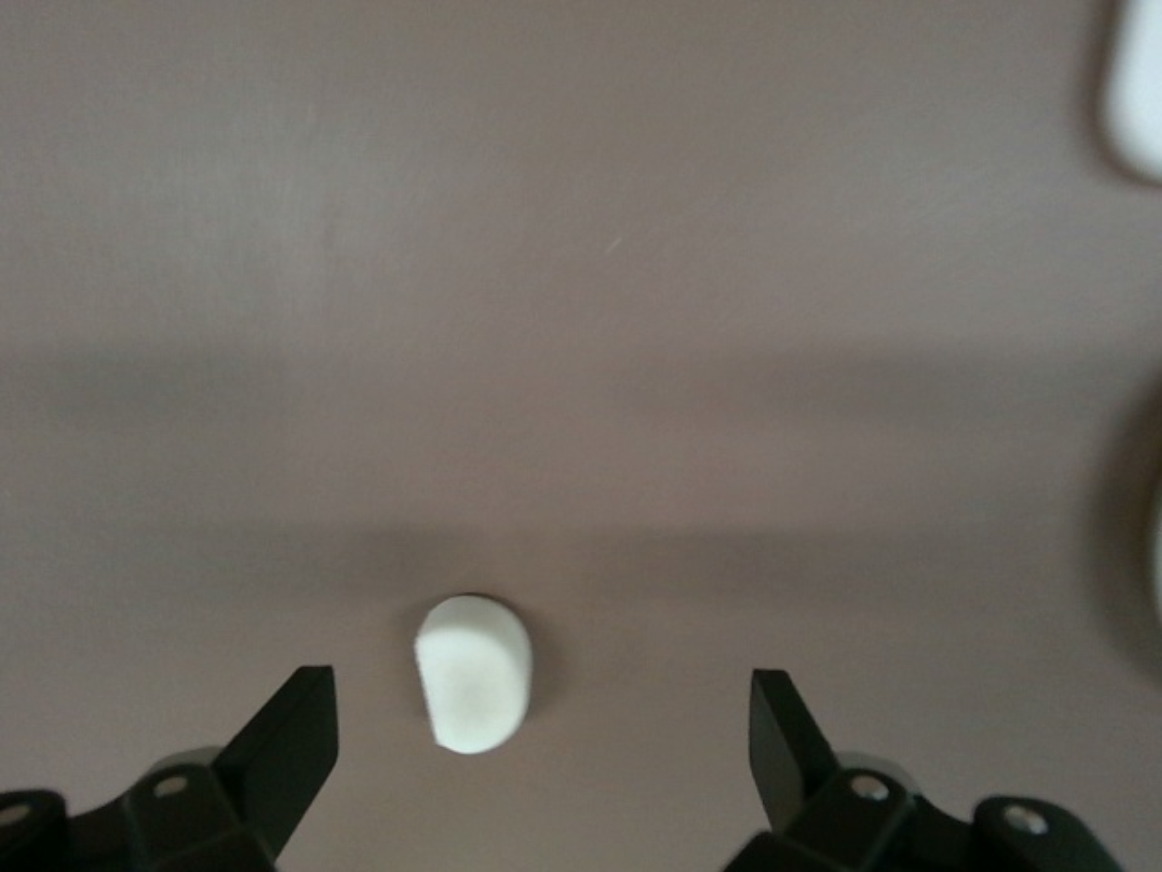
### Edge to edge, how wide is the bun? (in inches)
approx. 1.9 inches

